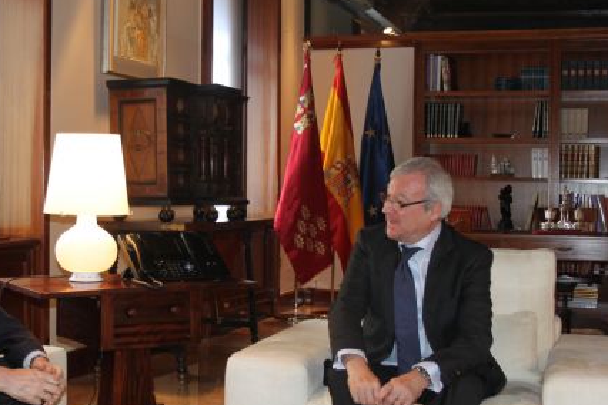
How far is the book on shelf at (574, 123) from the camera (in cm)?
865.6
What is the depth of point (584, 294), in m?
7.941
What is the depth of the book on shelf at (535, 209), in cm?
857.0
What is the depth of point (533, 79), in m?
8.688
